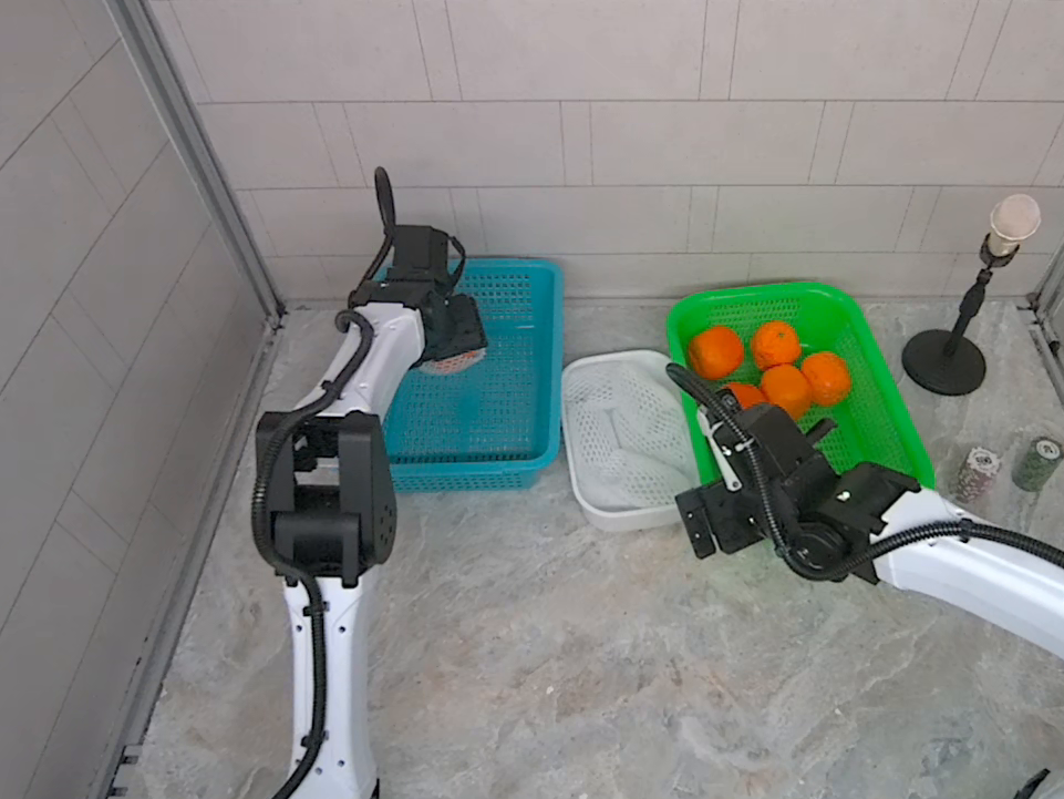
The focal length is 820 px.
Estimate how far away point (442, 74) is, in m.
0.982
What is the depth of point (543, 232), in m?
1.173
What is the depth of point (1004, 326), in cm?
119.8
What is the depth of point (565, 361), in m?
1.034
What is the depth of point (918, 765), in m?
0.816
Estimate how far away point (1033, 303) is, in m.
1.249
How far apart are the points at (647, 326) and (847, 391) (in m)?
0.305
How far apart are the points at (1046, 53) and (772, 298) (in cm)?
43.4
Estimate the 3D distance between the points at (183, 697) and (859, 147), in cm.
101.1
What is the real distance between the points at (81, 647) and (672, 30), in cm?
91.4
